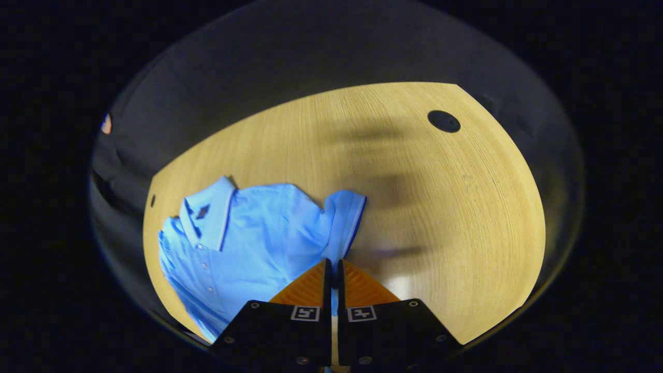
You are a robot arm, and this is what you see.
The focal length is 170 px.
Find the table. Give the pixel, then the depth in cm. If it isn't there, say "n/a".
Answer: (440, 217), 13 cm
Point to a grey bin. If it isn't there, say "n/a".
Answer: n/a
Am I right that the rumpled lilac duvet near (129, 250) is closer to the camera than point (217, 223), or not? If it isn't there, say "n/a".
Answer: n/a
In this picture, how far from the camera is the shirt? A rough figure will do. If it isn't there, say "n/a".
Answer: Approximately 17 cm
